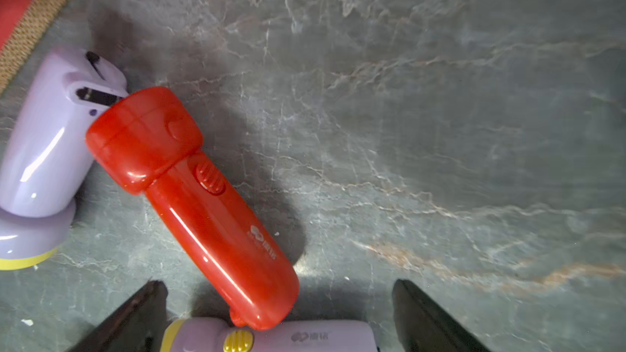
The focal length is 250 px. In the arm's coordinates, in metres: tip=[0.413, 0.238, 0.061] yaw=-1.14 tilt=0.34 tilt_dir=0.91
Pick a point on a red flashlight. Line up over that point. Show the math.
Red flashlight: at (144, 140)
Spot straight below the gripper: (296, 229)
Error right in the image ≈ -0.062 m
Error up in the image ≈ 0.052 m
Image right, in the arm's axes = (cos(yaw), sin(yaw)) = (cos(-1.14), sin(-1.14)) = (0.418, -0.909)
Image up, in the arm's axes = (-sin(yaw), cos(yaw)) = (0.909, 0.418)
Move = error right × image right + error up × image up = -0.062 × (0.418, -0.909) + 0.052 × (0.909, 0.418) = (0.021, 0.078) m
New position = tip + move = (0.413, 0.238) + (0.021, 0.078) = (0.434, 0.316) m
Length of the move = √(0.021² + 0.078²) = 0.081 m
Lined up before the move (within 0.02 m)? 0.081 ≥ 0.02, so no
